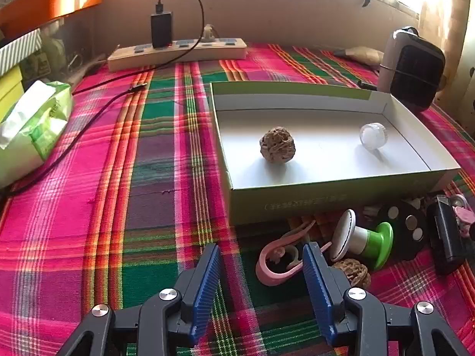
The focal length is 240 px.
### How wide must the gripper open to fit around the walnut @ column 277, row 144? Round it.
1 inch

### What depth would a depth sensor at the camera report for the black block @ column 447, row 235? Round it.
5 inches

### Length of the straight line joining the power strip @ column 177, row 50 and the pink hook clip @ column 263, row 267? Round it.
15 inches

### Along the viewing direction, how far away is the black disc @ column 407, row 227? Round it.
6 inches

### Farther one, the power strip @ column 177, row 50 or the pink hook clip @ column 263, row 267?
the power strip

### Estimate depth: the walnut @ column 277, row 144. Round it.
7 inches

